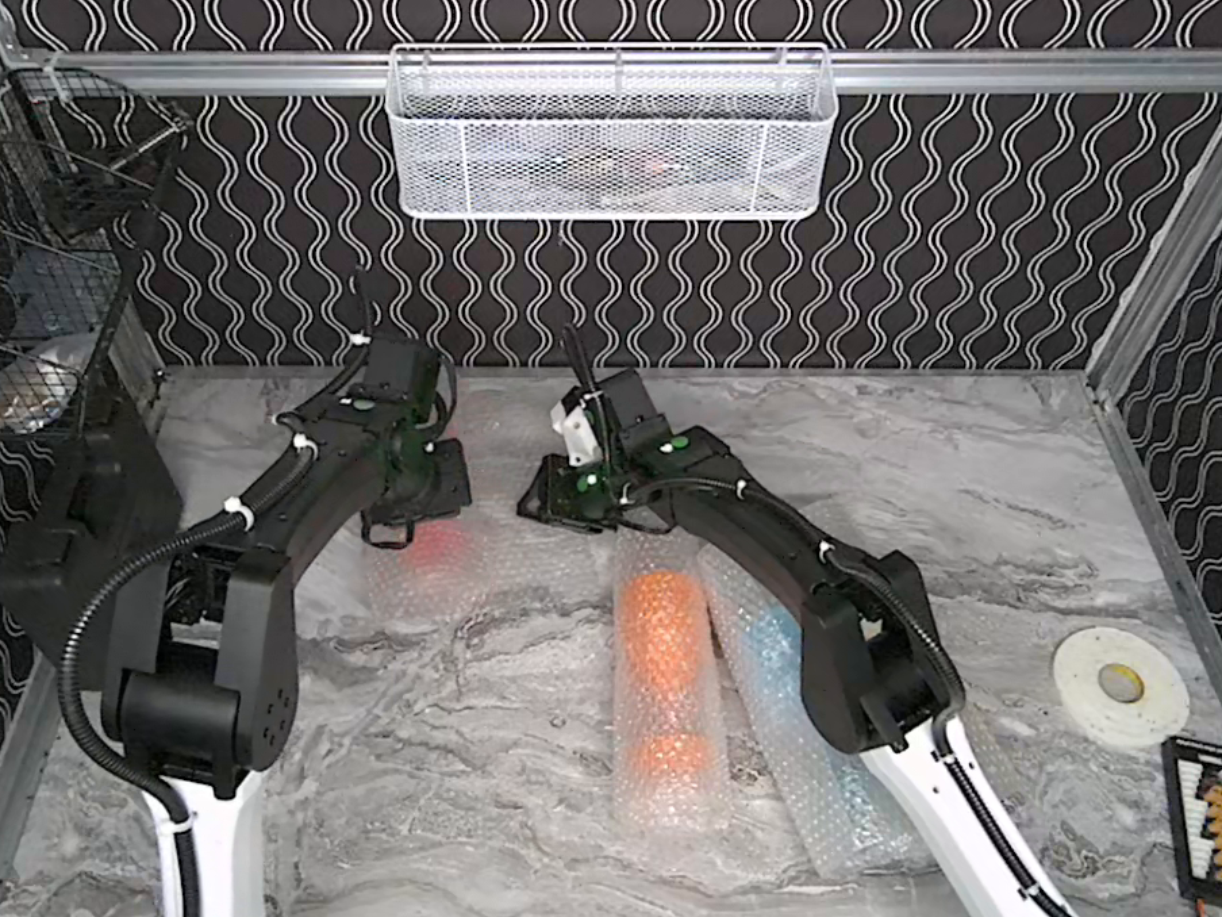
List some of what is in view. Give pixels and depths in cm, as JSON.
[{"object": "black battery charger box", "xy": [1217, 817], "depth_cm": 86.9}, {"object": "white wire mesh basket", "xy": [610, 118], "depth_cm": 60.5}, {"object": "white tape roll", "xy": [1130, 694], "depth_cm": 96.3}]
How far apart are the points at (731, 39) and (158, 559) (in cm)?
71.8
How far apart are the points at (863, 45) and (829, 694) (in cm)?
62.2
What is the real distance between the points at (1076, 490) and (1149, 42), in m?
0.461
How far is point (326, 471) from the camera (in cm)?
66.7
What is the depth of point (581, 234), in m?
1.132
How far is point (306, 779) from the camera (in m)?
0.912
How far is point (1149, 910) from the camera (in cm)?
84.0
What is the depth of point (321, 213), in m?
1.110
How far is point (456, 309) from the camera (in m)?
1.207
